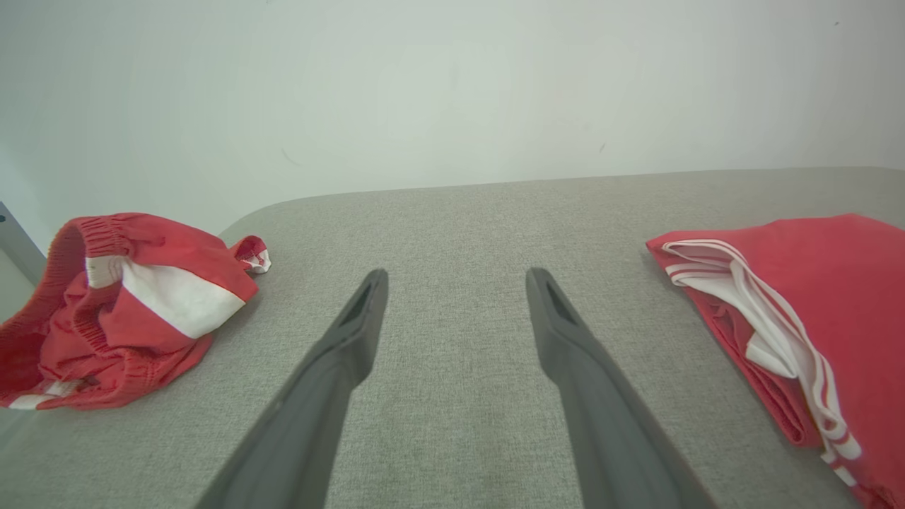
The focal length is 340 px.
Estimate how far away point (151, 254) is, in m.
0.23
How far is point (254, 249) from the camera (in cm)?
33.8
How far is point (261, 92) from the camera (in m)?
0.58
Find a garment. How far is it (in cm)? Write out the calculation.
Pixel: (146, 283)
Endpoints: (135, 213), (135, 399)
Size in pixels = 399 − 213 = 186 px
Actual size ≈ 12.2 cm
Depth = focal length × actual size ÷ size in pixels = 340 × 12.2 ÷ 186 = 22.3 cm
